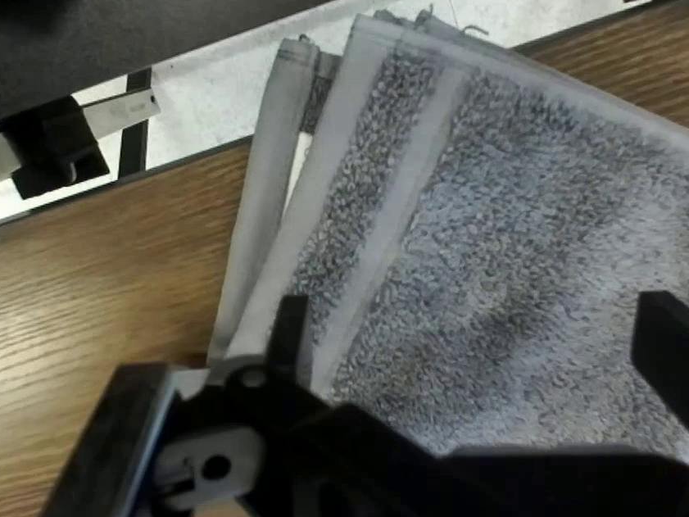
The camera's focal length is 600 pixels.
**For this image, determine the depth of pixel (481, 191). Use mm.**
approximately 178mm

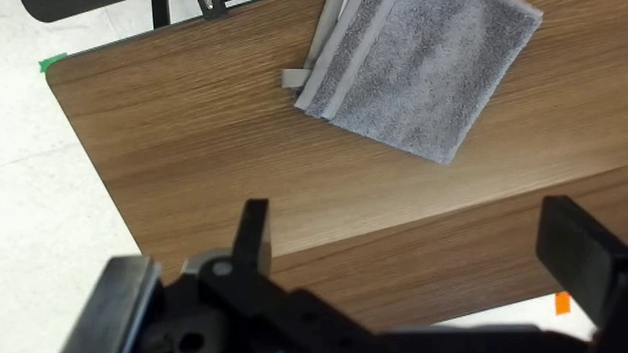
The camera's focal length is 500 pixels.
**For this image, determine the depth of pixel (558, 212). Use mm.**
approximately 149mm

